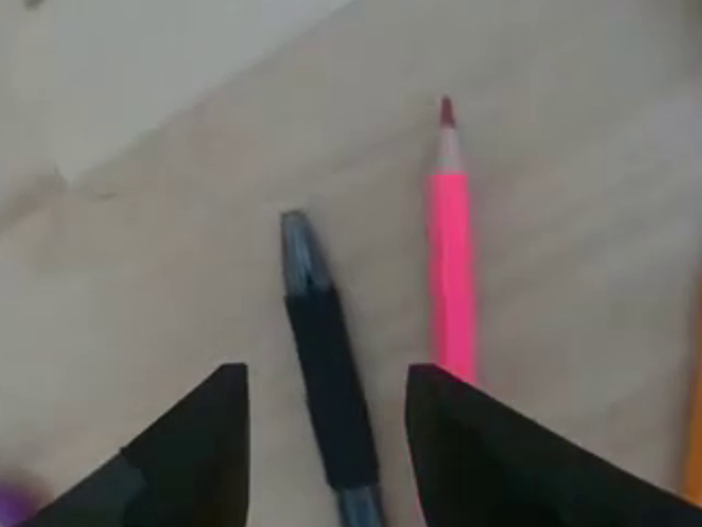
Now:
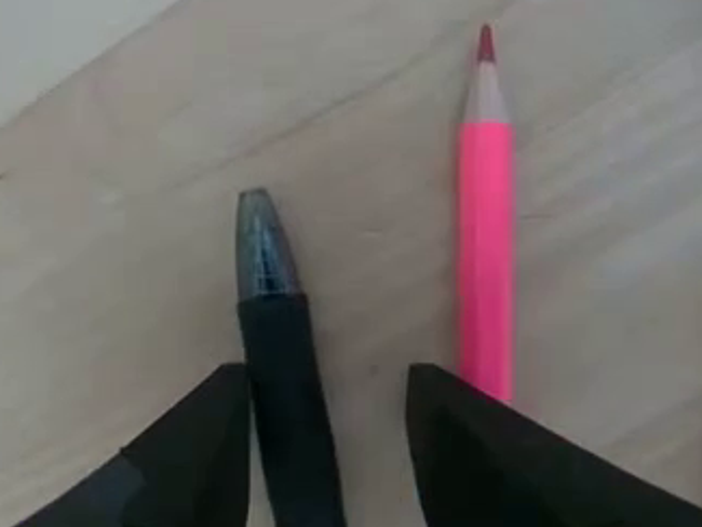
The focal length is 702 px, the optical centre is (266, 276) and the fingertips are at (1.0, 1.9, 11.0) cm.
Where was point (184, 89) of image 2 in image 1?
[253, 133]
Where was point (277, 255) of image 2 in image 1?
[313, 261]
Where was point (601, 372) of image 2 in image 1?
[576, 361]
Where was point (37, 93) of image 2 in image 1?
[145, 130]
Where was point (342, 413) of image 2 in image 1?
[375, 382]
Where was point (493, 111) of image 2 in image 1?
[453, 165]
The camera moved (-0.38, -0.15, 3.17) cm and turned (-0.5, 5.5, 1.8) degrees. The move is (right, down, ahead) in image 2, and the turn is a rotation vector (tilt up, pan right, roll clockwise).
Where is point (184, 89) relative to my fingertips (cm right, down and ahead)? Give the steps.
In image 1: (253, 133)
Lens distortion: small
Corrected for the turn = (253, 133) rotated by (0.5, -5.5, -1.8) degrees = (181, 127)
Shift in y = 127 - 89 = 38 px
Pixels from centre = 127 - 276 = -149 px
Depth = (focal length * move down - pixels from centre * move ahead) / shift = (702 * (-0.15) - (-149) * 3.17) / 38 = (-105.3 - (-472.33)) / 38 = 367.03 / 38 = 9.7 cm
Right of the camera = (x - centre x) * depth / focal length = (184 - 266) * 9.7 / 702 = -1.1 cm
Down from the camera = (y - centre y) * depth / focal length = (89 - 276) * 9.7 / 702 = -2.6 cm
Offset = (right, down, depth) - fingertips = (-1.1, -2.6, 9.7) - (1.0, 1.9, 11.0) = (-2.1, -4.5, -1.3) cm
Between the fingers? no
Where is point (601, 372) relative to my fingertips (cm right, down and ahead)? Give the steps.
In image 1: (576, 361)
Lens distortion: small
Corrected for the turn = (576, 361) rotated by (0.5, -5.5, -1.8) degrees = (501, 343)
Shift in x = 501 - 601 = -100 px
Pixels from centre = 501 - 266 = 235 px
Depth = (focal length * move right - pixels from centre * move ahead) / shift = (702 * (-0.38) - 235 * 3.17) / (-100) = (-266.76 - 744.95) / (-100) = -1011.71 / (-100) = 10.1 cm
Right of the camera = (x - centre x) * depth / focal length = (601 - 266) * 10.1 / 702 = 4.8 cm
Down from the camera = (y - centre y) * depth / focal length = (372 - 276) * 10.1 / 702 = 1.4 cm
Offset = (right, down, depth) - fingertips = (4.8, 1.4, 10.1) - (1.0, 1.9, 11.0) = (3.8, -0.5, -0.9) cm
Between the fingers? maybe
